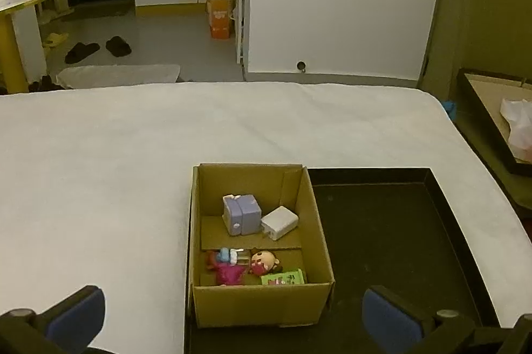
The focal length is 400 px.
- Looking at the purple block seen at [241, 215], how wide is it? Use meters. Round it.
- Around 0.05 m, I'd say.
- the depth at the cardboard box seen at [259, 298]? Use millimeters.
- 404 mm from the camera.
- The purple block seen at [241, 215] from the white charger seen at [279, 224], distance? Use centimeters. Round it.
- Just about 6 cm.
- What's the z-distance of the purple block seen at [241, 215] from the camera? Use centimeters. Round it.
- Roughly 53 cm from the viewpoint.
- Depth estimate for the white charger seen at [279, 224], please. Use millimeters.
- The camera is 549 mm from the white charger seen at [279, 224].
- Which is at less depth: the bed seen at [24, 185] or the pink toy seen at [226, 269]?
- The closer one is the pink toy.
